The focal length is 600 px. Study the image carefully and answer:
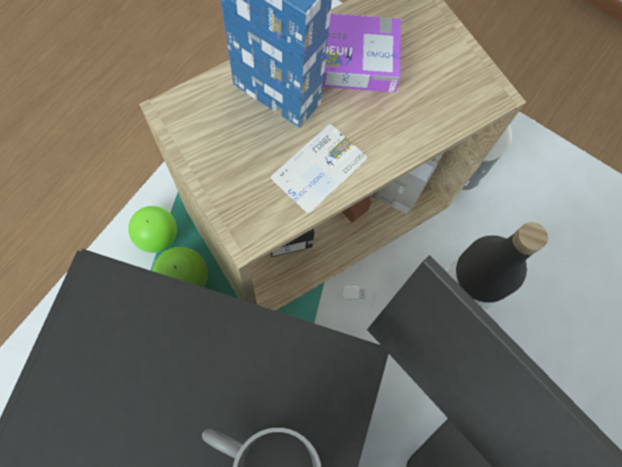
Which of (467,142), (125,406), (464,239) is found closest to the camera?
(125,406)

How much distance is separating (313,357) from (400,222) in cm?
37.7

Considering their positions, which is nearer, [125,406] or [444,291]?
[444,291]

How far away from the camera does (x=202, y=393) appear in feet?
1.89

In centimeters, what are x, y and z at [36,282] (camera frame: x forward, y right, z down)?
(174.4, -79.8, 14.3)

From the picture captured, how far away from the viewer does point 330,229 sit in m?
0.91

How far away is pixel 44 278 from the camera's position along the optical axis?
5.737 ft

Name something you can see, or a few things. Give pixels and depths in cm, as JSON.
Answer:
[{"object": "card", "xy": [319, 168], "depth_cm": 60.1}, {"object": "box", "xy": [362, 53], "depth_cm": 61.3}, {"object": "bottle", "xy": [497, 264], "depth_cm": 67.2}, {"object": "mug", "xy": [266, 449], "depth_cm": 56.1}]

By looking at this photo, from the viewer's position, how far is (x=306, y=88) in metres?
0.55

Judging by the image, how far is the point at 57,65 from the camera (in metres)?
1.97

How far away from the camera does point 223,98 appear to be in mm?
621

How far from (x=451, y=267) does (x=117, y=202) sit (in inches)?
51.55

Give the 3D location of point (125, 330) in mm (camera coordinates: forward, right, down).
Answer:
(593, -183, 96)

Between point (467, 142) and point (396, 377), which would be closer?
point (467, 142)

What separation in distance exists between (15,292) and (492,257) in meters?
1.50

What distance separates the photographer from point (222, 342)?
593 mm

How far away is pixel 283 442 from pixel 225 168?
268 mm

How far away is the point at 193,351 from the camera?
589mm
